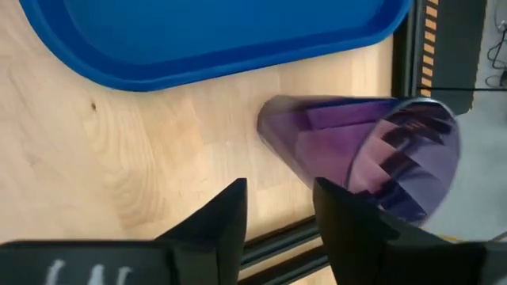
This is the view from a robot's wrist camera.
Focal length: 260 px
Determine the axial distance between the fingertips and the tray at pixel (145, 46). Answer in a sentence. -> The gripper's remaining advance to be level with the tray is 4.8 inches.
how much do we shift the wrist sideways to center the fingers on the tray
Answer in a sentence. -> Compared with the fingertips, the tray sits off to the side by 3.9 inches left.
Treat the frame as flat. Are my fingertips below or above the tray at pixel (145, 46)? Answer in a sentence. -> The fingertips appear below the tray at pixel (145, 46) in the frame.
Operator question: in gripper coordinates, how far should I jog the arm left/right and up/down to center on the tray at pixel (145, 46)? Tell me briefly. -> You'd move 3.9 inches left and 2.2 inches up.
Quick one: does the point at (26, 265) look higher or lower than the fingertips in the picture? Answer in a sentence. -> In the picture, the point at (26, 265) appears lower than the fingertips.
